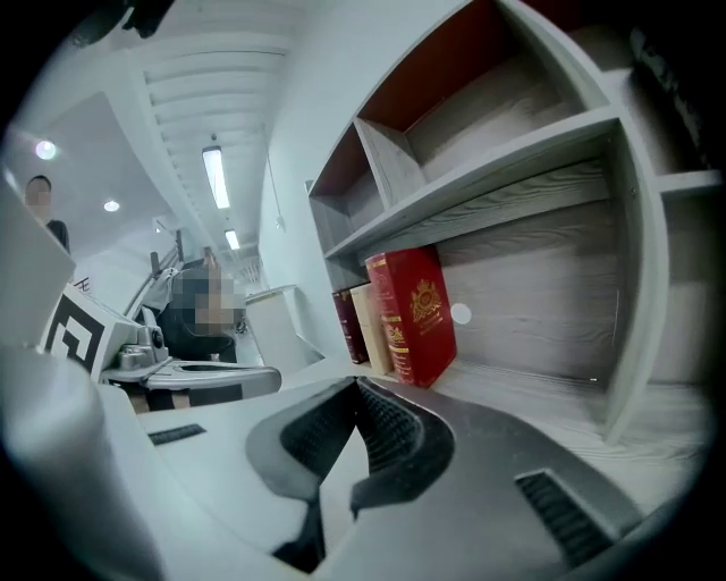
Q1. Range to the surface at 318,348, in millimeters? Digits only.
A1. 1500

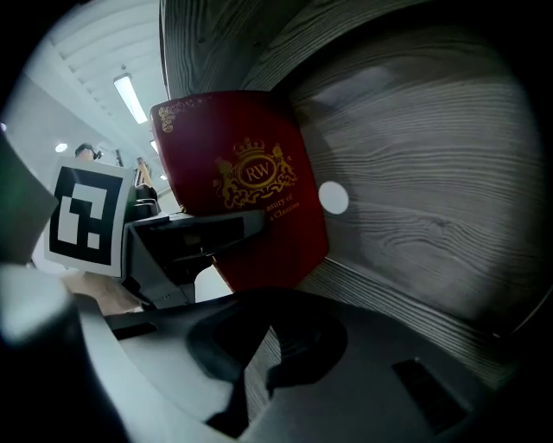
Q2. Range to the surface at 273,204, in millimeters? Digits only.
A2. 148

